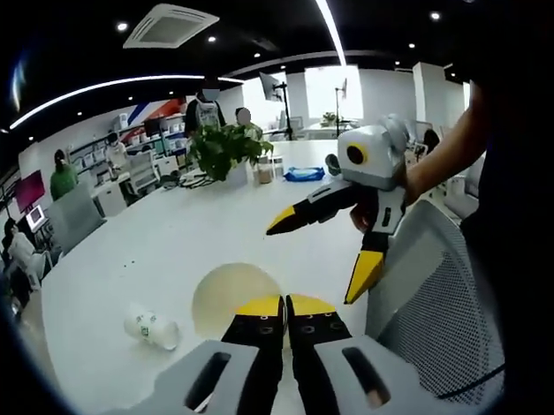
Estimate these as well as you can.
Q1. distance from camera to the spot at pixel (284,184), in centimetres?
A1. Approximately 78.6 centimetres.

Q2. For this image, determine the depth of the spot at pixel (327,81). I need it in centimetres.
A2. It's about 440.9 centimetres away.

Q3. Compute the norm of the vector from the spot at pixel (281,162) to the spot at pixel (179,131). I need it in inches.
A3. Roughly 213.4 inches in a straight line.

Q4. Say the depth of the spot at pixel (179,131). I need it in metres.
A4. About 4.842 metres from the camera.

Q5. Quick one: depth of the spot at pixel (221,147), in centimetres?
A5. It's about 69.4 centimetres away.

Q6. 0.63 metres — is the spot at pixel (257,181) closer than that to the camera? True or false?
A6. False

